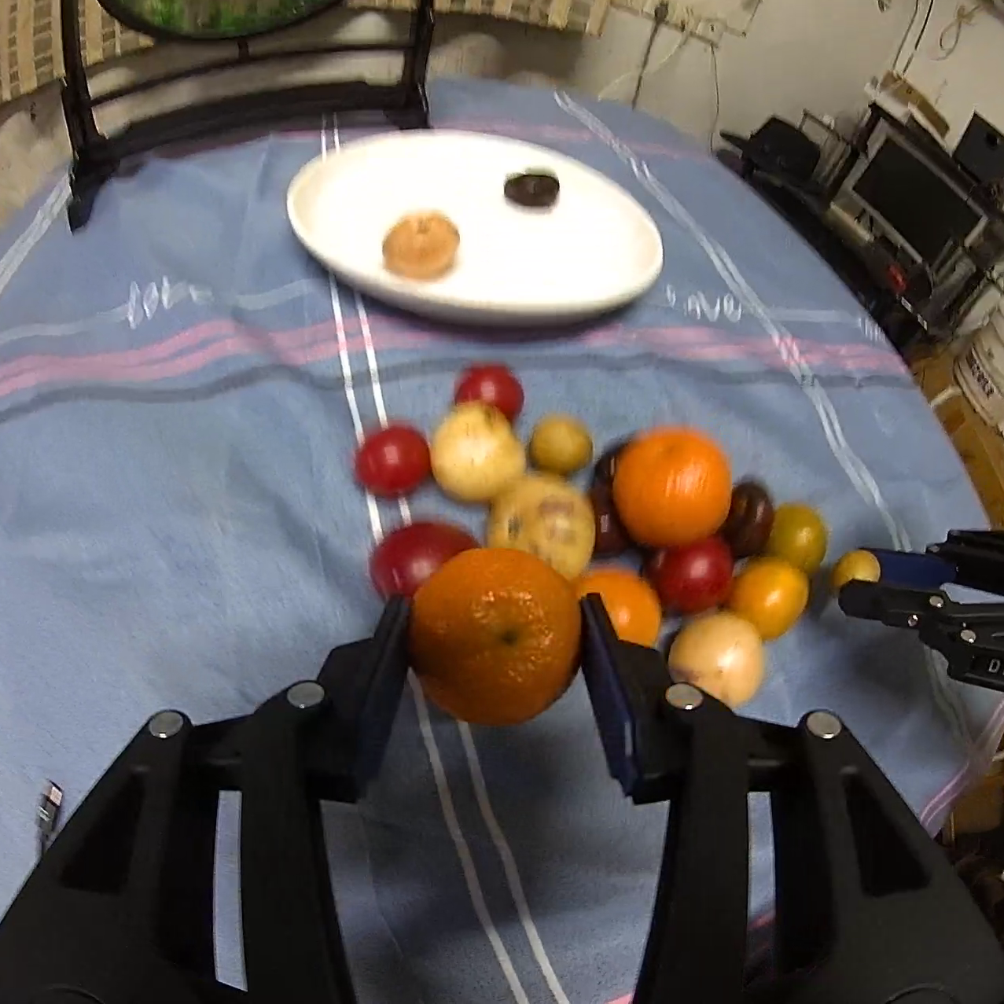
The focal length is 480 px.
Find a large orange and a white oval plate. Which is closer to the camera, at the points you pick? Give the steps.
Large orange: pixel (494, 622), depth ~ 9.9 cm
White oval plate: pixel (582, 256), depth ~ 30.8 cm
Comparison: 9.9 < 30.8
Closer: large orange
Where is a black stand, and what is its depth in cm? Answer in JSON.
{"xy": [403, 101], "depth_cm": 36.9}
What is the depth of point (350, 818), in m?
0.13
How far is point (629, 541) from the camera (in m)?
0.19
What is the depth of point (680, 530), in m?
0.16
